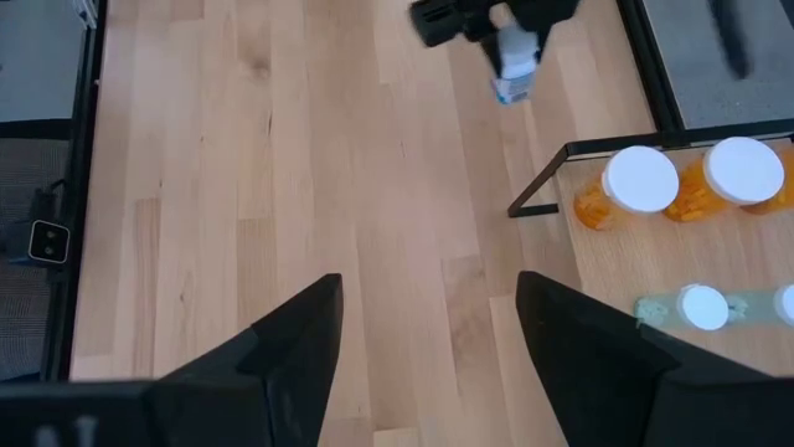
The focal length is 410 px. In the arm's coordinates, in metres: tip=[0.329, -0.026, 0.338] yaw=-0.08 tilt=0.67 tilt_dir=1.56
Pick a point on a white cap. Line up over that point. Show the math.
White cap: at (746, 174)
Spot straight below the gripper: (423, 338)
Gap right in the picture ≈ 0.204 m
Gap up in the picture ≈ 0.093 m
Picture right, in the arm's axes = (cos(yaw), sin(yaw)) = (cos(-0.08), sin(-0.08)) = (0.997, -0.080)
Picture up, in the arm's axes = (-sin(yaw), cos(yaw)) = (0.080, 0.997)
Move = gap right × picture right + gap up × picture up = 0.204 × (0.997, -0.080) + 0.093 × (0.080, 0.997) = (0.211, 0.076) m
New position = tip + move = (0.329, -0.026) + (0.211, 0.076) = (0.540, 0.050) m
Distance to move = √(0.211² + 0.076²) = 0.224 m
Already lined up (within 0.02 m)? 0.224 ≥ 0.02, so no
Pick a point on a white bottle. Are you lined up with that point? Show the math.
White bottle: at (514, 85)
Spot straight below the gripper: (423, 338)
Gap right in the picture ≈ 0.098 m
Gap up in the picture ≈ 0.253 m
Picture right, in the arm's axes = (cos(yaw), sin(yaw)) = (cos(-0.08), sin(-0.08)) = (0.997, -0.080)
Picture up, in the arm's axes = (-sin(yaw), cos(yaw)) = (0.080, 0.997)
Move = gap right × picture right + gap up × picture up = 0.098 × (0.997, -0.080) + 0.253 × (0.080, 0.997) = (0.118, 0.244) m
New position = tip + move = (0.329, -0.026) + (0.118, 0.244) = (0.447, 0.218) m
Distance to move = √(0.118² + 0.244²) = 0.271 m
Lined up (within 0.02 m)? 0.271 ≥ 0.02, so no
